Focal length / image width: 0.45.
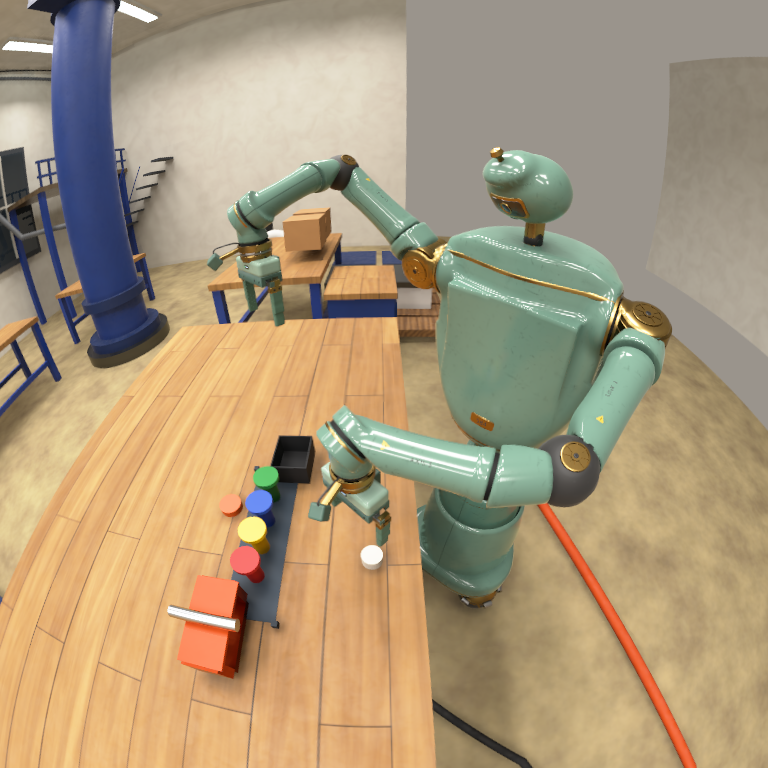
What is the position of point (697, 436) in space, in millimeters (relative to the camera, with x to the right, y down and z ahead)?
(2465, 413, 1893)

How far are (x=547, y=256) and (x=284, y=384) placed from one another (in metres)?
0.911

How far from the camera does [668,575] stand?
3.704 ft

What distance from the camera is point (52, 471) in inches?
63.50

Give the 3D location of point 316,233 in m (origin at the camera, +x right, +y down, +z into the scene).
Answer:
(-0.506, -1.128, 2.382)

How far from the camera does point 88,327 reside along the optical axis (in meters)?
3.607

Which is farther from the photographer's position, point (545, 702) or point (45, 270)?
point (45, 270)

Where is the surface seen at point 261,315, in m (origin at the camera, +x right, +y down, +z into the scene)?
(-1.315, -0.735, 3.492)

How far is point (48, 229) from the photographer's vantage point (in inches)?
121.22

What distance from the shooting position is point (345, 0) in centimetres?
312.4

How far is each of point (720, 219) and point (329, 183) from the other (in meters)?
7.442

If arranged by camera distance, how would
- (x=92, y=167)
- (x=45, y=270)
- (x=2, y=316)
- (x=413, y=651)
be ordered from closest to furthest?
(x=413, y=651) → (x=92, y=167) → (x=2, y=316) → (x=45, y=270)

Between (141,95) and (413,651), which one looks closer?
(413,651)

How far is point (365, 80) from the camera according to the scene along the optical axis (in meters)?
4.135

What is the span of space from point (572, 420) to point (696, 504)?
2103 mm

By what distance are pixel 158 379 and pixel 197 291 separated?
3818mm

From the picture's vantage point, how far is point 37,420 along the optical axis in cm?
202.4

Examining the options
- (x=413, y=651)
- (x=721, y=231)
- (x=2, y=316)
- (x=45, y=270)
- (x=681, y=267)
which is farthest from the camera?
(x=681, y=267)

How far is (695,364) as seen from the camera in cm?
275.9

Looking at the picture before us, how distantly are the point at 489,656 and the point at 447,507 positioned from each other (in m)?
0.710

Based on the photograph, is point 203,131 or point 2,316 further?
point 203,131

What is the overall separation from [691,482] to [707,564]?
63.2 cm

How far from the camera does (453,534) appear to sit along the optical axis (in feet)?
3.269
